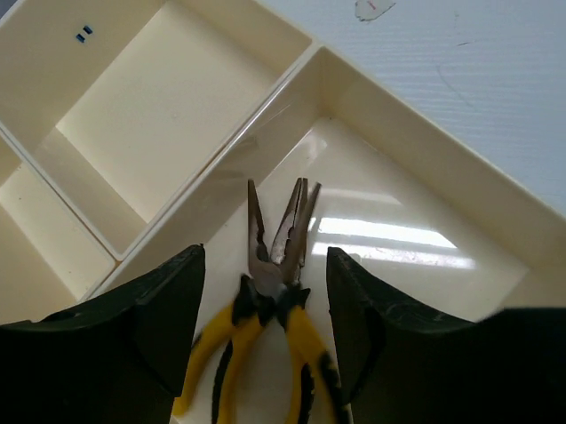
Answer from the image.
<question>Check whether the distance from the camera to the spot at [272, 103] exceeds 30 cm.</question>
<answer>no</answer>
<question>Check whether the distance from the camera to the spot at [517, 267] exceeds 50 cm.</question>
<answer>no</answer>
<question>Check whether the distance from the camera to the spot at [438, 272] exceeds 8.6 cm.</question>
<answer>yes</answer>
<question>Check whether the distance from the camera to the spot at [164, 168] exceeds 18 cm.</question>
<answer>yes</answer>
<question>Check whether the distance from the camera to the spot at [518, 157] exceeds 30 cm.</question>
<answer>no</answer>
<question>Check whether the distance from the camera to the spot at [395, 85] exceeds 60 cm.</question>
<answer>no</answer>
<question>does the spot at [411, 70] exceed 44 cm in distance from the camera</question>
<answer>no</answer>
